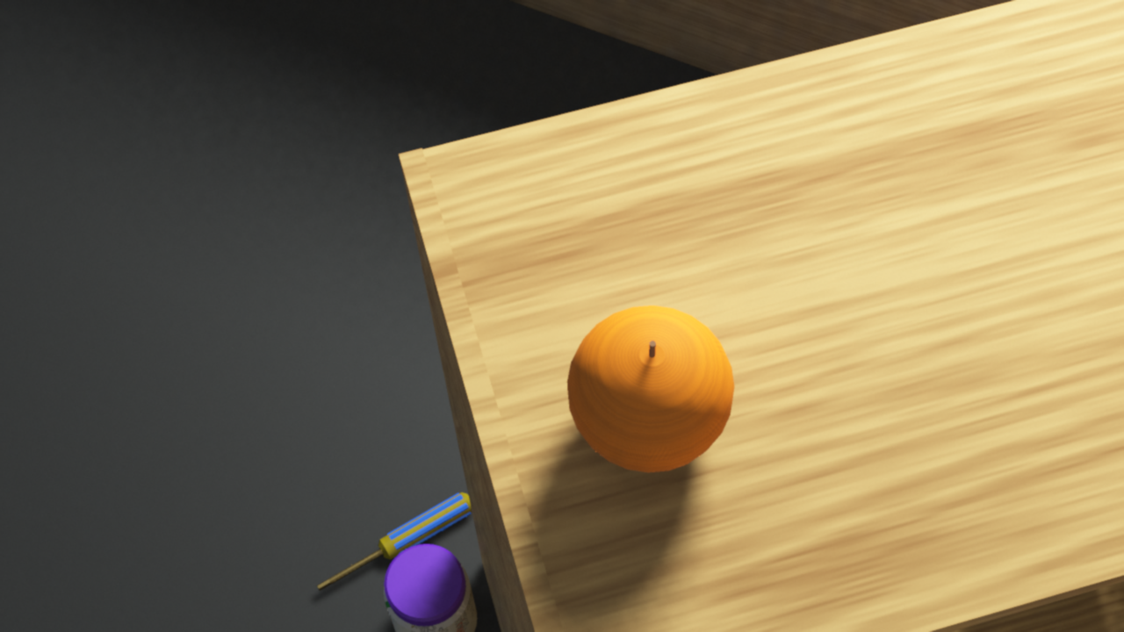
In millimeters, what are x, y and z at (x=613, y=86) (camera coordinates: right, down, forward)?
(45, -202, 1490)

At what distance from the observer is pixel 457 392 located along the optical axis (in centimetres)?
83.6

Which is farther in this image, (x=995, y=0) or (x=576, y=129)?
(x=995, y=0)

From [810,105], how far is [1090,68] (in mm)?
133

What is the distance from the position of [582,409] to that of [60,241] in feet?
2.883

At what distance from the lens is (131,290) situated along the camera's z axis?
1409 mm

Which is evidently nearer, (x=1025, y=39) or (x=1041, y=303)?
(x=1041, y=303)

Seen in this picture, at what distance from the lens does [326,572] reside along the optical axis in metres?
1.292

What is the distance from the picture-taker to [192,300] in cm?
140.3

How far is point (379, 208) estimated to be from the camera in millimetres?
1439

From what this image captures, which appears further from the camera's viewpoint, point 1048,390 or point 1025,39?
point 1025,39

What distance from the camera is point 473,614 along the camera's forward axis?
124.0 cm

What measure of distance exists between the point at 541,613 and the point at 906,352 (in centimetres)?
19.4

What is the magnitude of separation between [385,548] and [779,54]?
53.1cm

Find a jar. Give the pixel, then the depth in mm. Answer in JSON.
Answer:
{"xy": [428, 592], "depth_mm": 1185}

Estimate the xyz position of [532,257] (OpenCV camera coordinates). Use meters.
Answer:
(-0.013, -0.026, 0.756)

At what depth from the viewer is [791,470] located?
70.7cm

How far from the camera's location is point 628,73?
4.908ft
